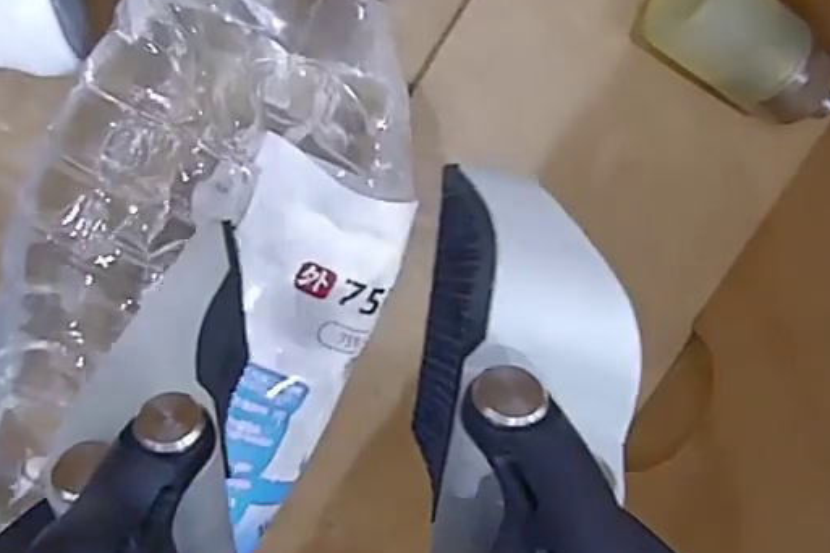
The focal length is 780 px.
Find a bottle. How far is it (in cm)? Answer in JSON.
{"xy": [248, 94], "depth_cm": 15.0}
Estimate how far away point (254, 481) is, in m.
0.16
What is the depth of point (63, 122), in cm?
15.8
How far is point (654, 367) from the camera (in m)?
0.23
